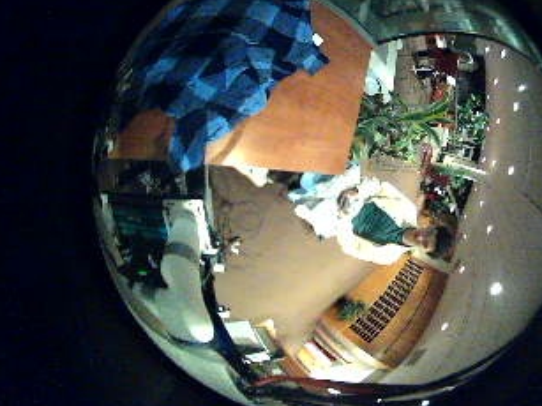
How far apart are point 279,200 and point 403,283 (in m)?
5.150

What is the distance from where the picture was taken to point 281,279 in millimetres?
1828

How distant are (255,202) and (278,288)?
1.452 meters

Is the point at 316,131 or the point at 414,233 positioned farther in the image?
the point at 414,233

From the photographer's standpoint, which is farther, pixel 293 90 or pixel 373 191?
pixel 373 191

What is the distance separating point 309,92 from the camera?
0.920 feet

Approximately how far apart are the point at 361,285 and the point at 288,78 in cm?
510.9

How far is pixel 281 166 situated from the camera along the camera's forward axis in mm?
365

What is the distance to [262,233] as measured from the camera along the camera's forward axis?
1.389 m

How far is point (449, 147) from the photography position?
1168mm

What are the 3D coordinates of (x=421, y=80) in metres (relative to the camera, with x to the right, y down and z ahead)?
(3.130, -2.878, 0.772)

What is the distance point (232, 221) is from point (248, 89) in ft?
3.619

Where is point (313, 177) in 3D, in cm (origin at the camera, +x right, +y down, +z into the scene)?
(18.9, -11.6, 58.3)

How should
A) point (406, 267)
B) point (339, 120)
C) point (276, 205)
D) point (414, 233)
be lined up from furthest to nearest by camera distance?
point (406, 267) > point (276, 205) > point (414, 233) > point (339, 120)

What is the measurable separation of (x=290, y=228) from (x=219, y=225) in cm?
70.4

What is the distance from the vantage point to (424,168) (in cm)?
78.1

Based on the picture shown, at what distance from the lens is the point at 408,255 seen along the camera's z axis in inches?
110.82

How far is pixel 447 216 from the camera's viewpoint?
8.315ft

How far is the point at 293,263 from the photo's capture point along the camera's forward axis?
1761 mm

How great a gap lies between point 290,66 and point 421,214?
820.9 cm

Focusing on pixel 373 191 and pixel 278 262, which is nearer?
pixel 373 191

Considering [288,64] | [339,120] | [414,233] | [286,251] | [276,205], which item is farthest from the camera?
[286,251]

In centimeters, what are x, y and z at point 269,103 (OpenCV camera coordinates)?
(-2.4, -23.6, 27.9)
